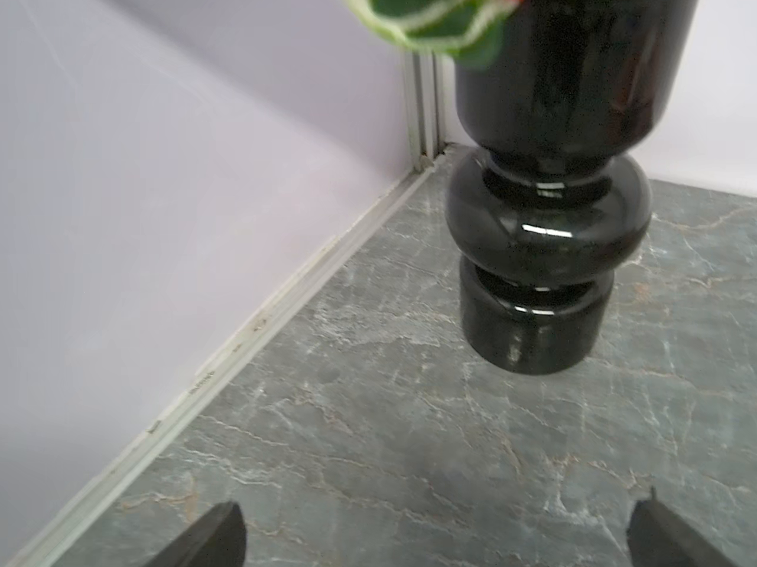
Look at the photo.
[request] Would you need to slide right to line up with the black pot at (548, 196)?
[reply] yes
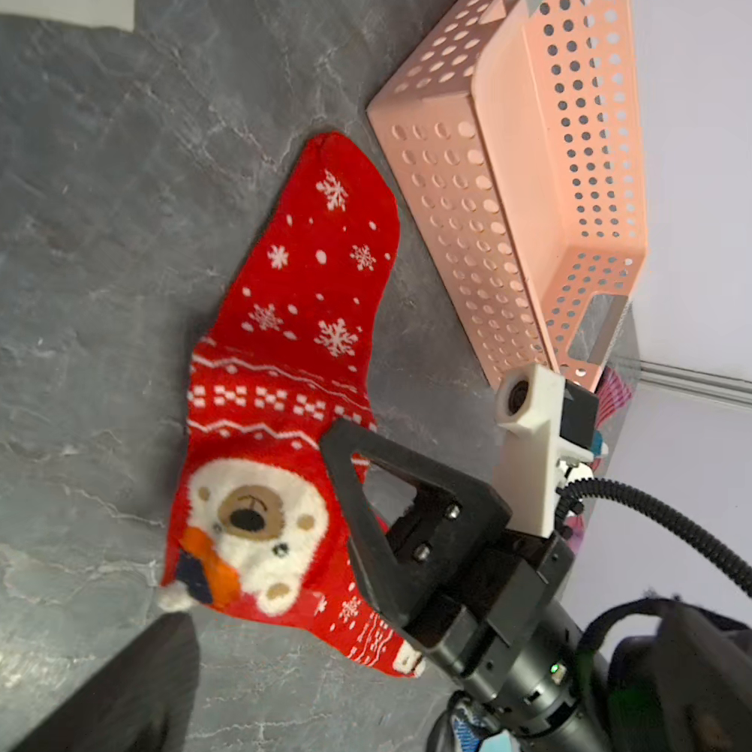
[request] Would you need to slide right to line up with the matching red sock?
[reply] no
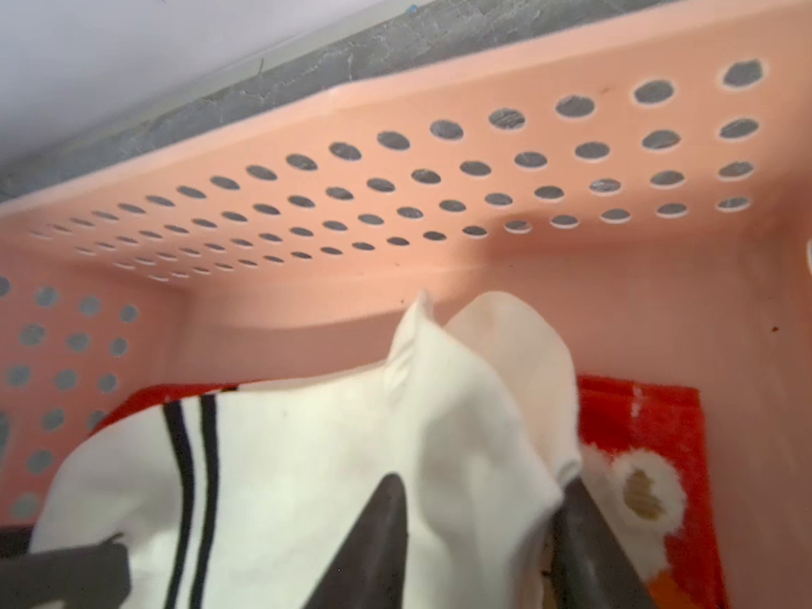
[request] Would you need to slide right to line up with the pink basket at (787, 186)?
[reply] yes
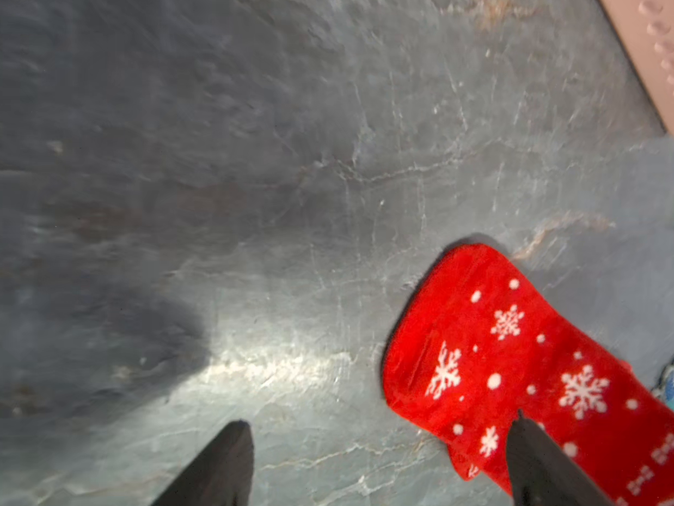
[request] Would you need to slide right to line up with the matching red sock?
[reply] yes
